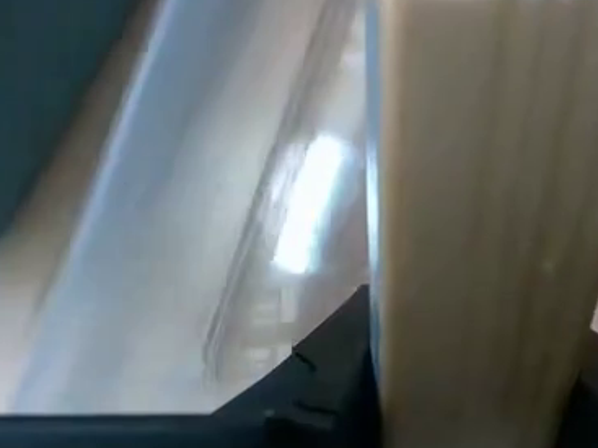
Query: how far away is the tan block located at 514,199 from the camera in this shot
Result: Its depth is about 4.9 cm.
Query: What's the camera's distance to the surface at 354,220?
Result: Maybe 15.9 cm.
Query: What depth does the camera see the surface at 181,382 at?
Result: About 16.0 cm.
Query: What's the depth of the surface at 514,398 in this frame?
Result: 6.3 cm or so.
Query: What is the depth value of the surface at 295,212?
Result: Maybe 16.0 cm.
